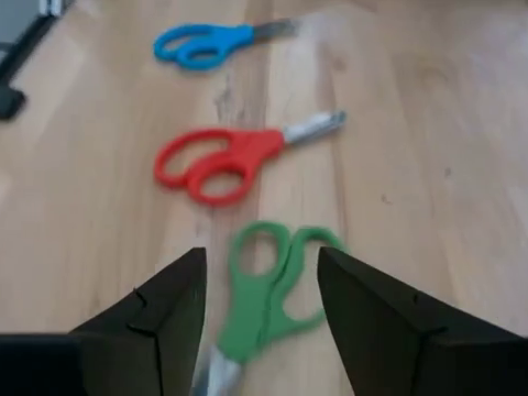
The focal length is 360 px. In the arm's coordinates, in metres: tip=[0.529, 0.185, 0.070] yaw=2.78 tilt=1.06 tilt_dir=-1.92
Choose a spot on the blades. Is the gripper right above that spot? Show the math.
Blades: at (217, 369)
Spot straight below the gripper: (255, 318)
Gap right in the picture: about -0.015 m
Gap up in the picture: about -0.019 m
Picture right, in the arm's axes = (cos(yaw), sin(yaw)) = (cos(2.78), sin(2.78)) = (-0.935, 0.354)
Picture up, in the arm's axes = (-sin(yaw), cos(yaw)) = (-0.354, -0.935)
Move = gap right * picture right + gap up * picture up = -0.015 * (-0.935, 0.354) + (-0.019) * (-0.354, -0.935) = (0.021, 0.012) m
Goal = tip + move = (0.529, 0.185) + (0.021, 0.012) = (0.550, 0.197) m
Distance to move = sqrt(0.021^2 + 0.012^2) = 0.024 m
Lined up (within 0.02 m)? 0.024 >= 0.02, so no
